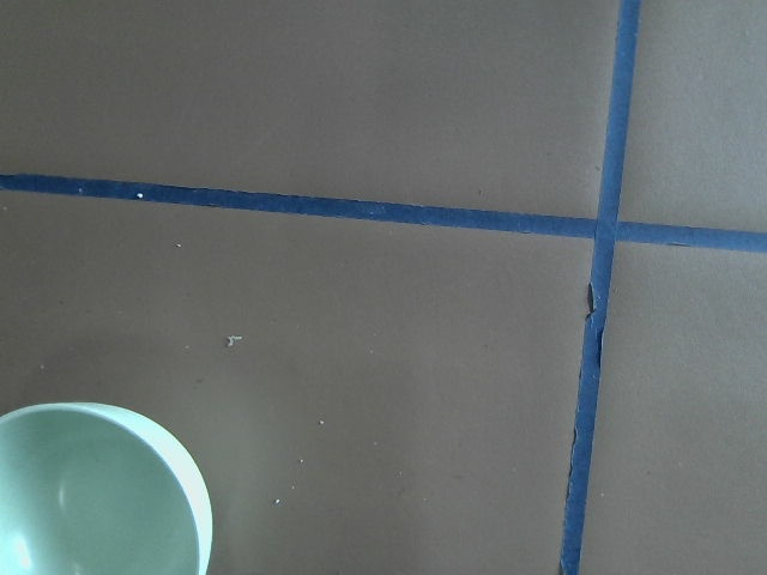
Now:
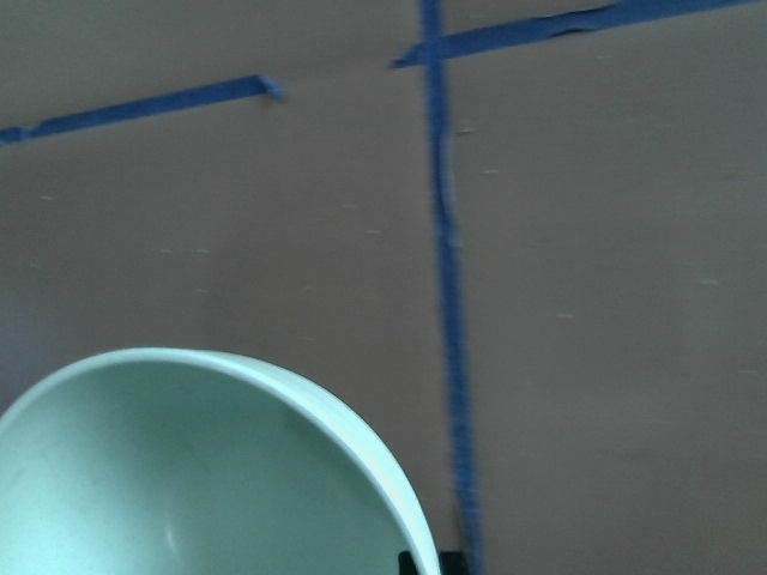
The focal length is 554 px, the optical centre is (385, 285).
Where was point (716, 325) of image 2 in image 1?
[91, 399]
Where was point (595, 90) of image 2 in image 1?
[33, 231]
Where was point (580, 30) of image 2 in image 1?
[28, 188]
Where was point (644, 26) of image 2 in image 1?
[65, 196]
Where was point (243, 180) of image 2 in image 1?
out of view
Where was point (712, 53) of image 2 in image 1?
[101, 223]
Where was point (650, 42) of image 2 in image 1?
[67, 207]
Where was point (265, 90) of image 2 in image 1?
out of view
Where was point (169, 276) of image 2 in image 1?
out of view
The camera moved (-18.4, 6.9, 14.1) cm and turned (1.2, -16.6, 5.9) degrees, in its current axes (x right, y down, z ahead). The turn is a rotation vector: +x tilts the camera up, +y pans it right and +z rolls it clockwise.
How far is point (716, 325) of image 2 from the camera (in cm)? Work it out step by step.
Match in image 1: (91, 399)
Lens distortion: small
Corrected for the turn = (91, 399) rotated by (-1.2, 16.6, -5.9) degrees = (285, 419)
Disparity in x = 285 - 716 = -431 px
Pixels from centre = 285 - 385 = -100 px
Depth = (focal length * move right - pixels from centre * move ahead) / disparity = (554 * (-18.4) - (-100) * 14.1) / (-431) = (-10193.6 - (-1410)) / (-431) = -8783.6 / (-431) = 20.4 cm
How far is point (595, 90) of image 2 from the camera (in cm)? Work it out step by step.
Match in image 1: (33, 231)
Lens distortion: small
Corrected for the turn = (33, 231) rotated by (-1.2, 16.6, -5.9) degrees = (225, 273)
Disparity in x = 225 - 595 = -370 px
Pixels from centre = 225 - 385 = -160 px
Depth = (focal length * move right - pixels from centre * move ahead) / disparity = (554 * (-18.4) - (-160) * 14.1) / (-370) = (-10193.6 - (-2256)) / (-370) = -7937.6 / (-370) = 21.5 cm
